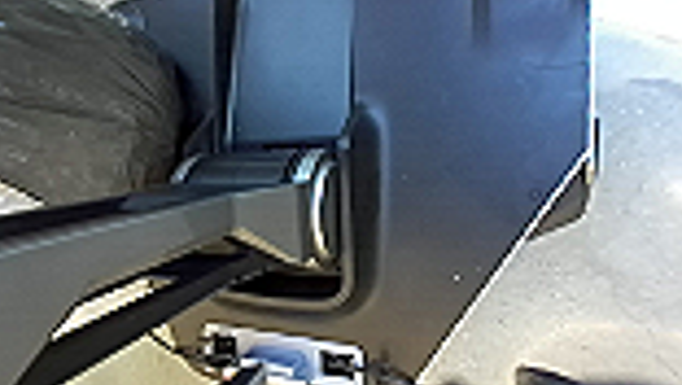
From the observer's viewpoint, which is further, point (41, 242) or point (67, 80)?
point (67, 80)

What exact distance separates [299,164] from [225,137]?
16.3cm

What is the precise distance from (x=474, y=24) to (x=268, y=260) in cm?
29.0

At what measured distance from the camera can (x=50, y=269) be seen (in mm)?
159

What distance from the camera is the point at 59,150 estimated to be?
0.308m

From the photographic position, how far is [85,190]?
0.316 m

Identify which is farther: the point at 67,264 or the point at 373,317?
the point at 373,317

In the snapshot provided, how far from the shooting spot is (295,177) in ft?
1.170

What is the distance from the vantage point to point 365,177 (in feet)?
1.359

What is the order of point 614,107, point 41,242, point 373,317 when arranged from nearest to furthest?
point 41,242 < point 373,317 < point 614,107

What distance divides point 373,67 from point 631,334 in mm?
572

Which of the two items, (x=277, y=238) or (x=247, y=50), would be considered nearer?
(x=277, y=238)

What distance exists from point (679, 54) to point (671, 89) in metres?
0.046

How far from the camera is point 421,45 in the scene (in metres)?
0.392

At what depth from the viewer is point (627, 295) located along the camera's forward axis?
60.0 centimetres

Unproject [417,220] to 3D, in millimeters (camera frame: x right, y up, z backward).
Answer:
(78, -29, -402)

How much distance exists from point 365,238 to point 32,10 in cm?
37.0

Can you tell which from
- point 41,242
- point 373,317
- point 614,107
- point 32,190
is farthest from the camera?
point 614,107

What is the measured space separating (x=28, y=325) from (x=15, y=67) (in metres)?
0.260

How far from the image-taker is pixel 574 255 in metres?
0.618

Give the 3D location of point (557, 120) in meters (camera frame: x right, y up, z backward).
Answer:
(0.194, 0.065, -0.356)

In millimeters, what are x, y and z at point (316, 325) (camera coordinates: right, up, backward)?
(-27, -149, -439)

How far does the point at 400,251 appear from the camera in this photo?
16.17 inches
